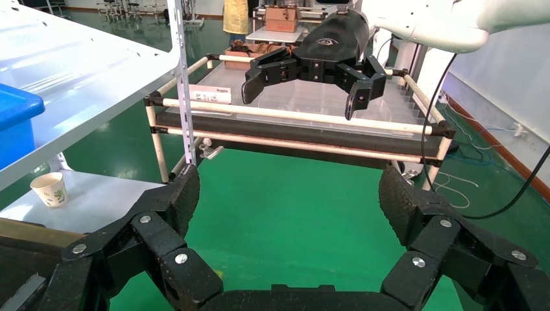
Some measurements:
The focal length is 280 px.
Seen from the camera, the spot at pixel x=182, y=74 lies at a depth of 65.1cm.
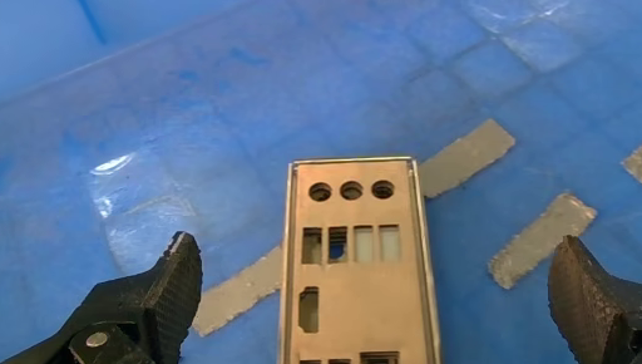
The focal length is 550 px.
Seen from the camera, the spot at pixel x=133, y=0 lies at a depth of 27.6cm.
